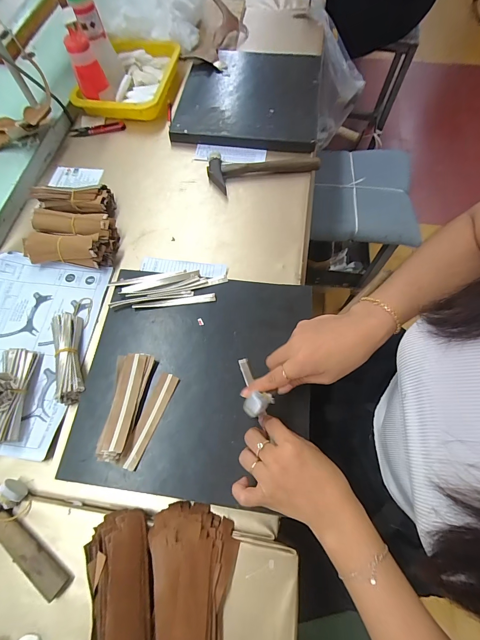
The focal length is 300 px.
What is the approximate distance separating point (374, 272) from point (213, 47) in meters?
0.735

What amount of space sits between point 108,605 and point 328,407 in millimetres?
339

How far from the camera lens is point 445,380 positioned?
21.5 centimetres

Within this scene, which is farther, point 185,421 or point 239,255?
point 239,255

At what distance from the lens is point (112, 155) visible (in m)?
0.602

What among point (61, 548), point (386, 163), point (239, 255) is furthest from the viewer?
point (386, 163)

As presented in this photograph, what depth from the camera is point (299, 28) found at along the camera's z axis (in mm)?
806

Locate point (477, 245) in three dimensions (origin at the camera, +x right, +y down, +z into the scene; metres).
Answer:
(0.259, -0.081, 0.324)

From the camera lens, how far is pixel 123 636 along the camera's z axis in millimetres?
282

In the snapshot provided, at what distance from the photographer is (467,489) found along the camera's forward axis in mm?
186

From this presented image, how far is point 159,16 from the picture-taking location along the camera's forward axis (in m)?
0.724

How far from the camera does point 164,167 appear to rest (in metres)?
0.582

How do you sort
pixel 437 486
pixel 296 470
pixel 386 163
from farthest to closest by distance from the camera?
pixel 386 163
pixel 296 470
pixel 437 486

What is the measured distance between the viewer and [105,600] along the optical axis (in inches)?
11.39

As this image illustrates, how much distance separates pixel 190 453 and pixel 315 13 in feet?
3.568

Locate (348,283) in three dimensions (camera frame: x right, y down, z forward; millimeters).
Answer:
(404, -135, 1105)

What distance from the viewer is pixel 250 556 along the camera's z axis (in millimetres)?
337

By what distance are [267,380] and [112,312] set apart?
0.258 metres

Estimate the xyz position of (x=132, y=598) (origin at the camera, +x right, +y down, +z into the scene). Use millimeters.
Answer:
(-108, 281, 300)

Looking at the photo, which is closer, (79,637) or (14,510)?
(79,637)

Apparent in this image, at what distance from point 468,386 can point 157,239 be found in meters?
0.478

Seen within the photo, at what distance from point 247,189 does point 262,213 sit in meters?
0.064

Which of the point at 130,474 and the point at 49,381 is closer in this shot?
the point at 130,474
